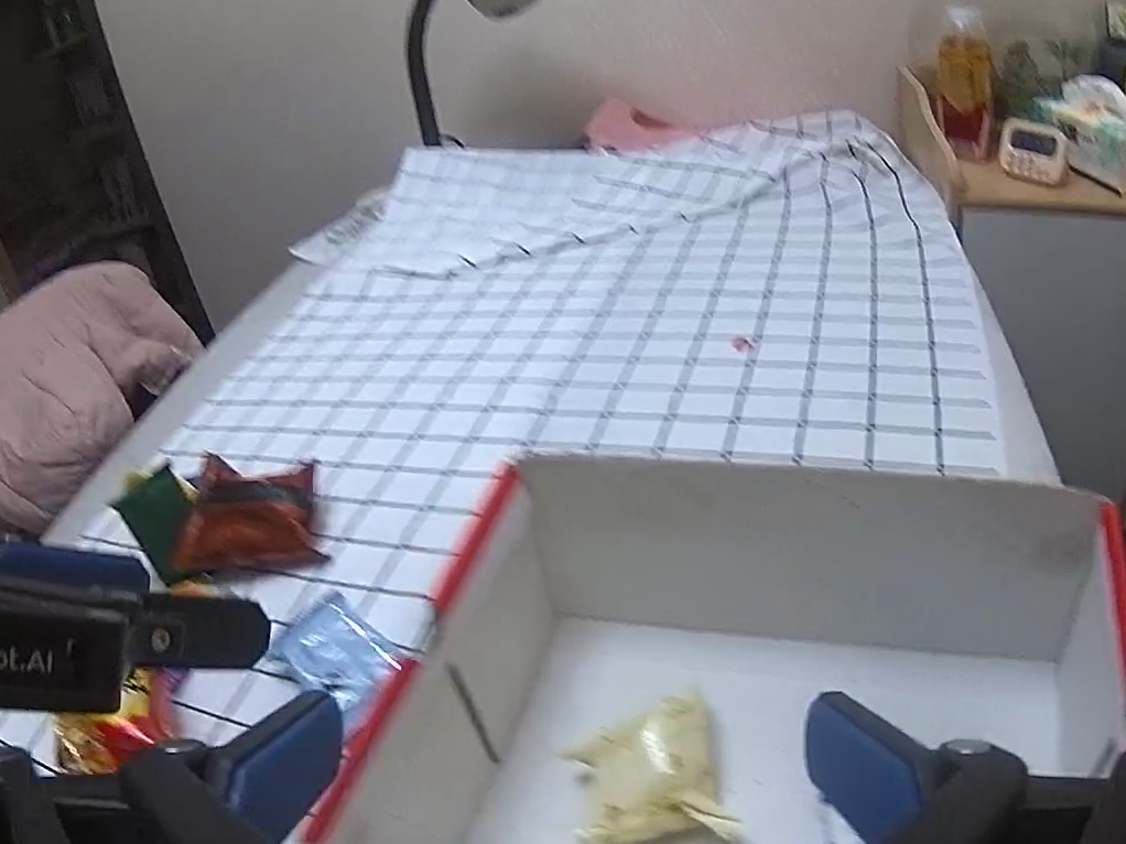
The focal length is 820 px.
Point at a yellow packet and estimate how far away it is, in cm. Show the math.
Position in the image: (657, 770)
Opposite edges: (584, 801), (717, 766)
Size in pixels = sqrt((717 - 584)^2 + (801 - 766)^2) = 138 px
Actual size ≈ 5.9 cm
Depth = focal length * actual size / size in pixels = 820 * 5.9 / 138 = 35.1 cm
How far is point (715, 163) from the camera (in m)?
0.905
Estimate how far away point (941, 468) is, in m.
0.488
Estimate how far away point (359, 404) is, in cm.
67.8
